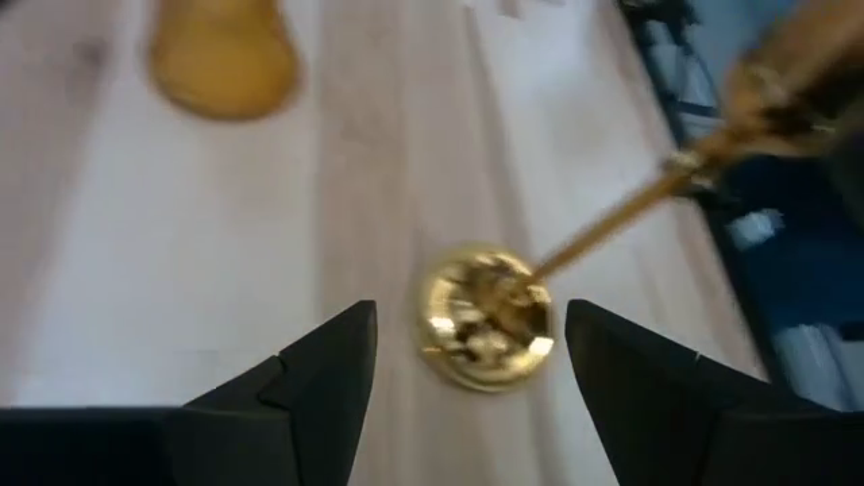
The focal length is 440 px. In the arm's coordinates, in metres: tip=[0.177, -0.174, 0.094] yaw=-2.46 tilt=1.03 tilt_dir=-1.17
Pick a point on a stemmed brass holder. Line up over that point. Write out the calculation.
Stemmed brass holder: at (488, 321)
Going straight down, the gripper lands at: (378, 401)
Gap right in the image ≈ 0.041 m
Gap up in the image ≈ 0.035 m
Image right, in the arm's axes = (cos(yaw), sin(yaw)) = (cos(-2.46), sin(-2.46)) = (-0.777, -0.630)
Image up, in the arm's axes = (-sin(yaw), cos(yaw)) = (0.630, -0.777)
Move = gap right * image right + gap up * image up = 0.041 * (-0.777, -0.630) + 0.035 * (0.630, -0.777) = (-0.010, -0.053) m
Target = tip + move = (0.177, -0.174) + (-0.010, -0.053) = (0.167, -0.227) m
Distance to move = sqrt((-0.010)^2 + (-0.053)^2) = 0.054 m
Lined up already (within 0.02 m)? 0.054 >= 0.02, so no
